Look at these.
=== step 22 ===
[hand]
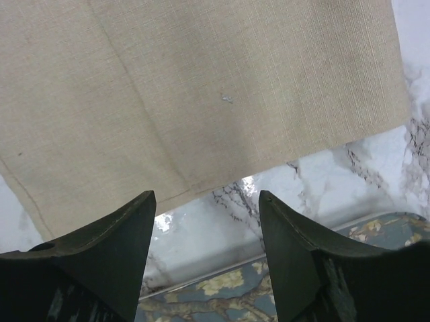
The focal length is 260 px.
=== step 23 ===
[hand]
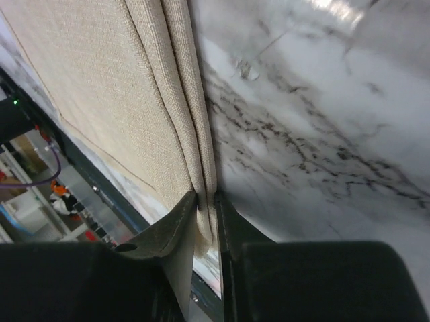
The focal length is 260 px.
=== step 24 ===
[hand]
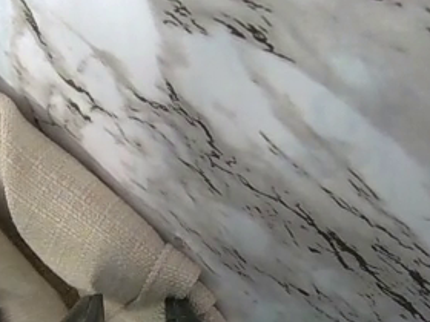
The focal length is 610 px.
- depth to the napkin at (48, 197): 143 millimeters.
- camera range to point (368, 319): 108 millimeters.
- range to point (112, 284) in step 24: 146 millimeters.
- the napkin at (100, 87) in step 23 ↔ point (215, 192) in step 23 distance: 107 millimeters.
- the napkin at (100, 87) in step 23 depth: 176 millimeters.
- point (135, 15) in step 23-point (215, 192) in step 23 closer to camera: Point (135, 15) in step 23.
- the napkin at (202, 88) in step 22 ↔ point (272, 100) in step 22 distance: 52 millimeters.
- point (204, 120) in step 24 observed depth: 106 millimeters.
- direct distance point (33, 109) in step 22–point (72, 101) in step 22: 29 millimeters.
